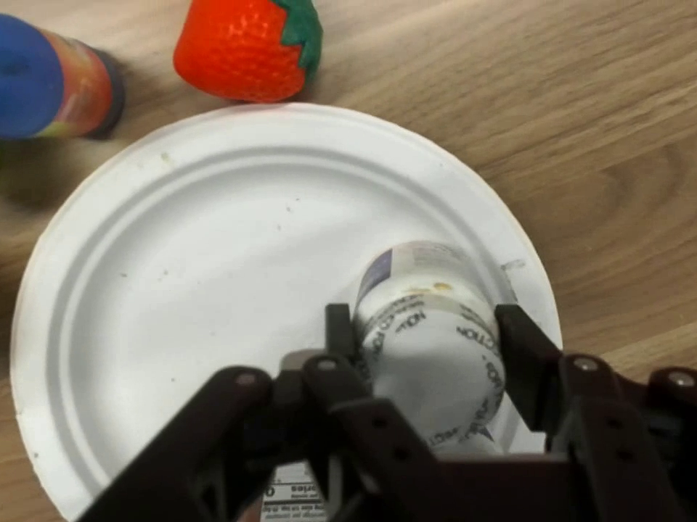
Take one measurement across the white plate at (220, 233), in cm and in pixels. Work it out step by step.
True span ≈ 19.5 cm
Opposite edges: (12, 361), (491, 189)
Span in the image = sqrt((491 - 12)^2 + (361 - 189)^2) = 509 px
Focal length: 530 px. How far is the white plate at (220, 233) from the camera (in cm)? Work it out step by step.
Distance = focal length * true span / span in the image = 530 * 19.5 / 509 = 20.3 cm
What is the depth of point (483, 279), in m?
0.21
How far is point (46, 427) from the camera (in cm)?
21.6
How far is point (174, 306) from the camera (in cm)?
22.3
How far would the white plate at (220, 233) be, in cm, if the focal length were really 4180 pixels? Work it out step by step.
Distance = focal length * true span / span in the image = 4180 * 19.5 / 509 = 160.1 cm
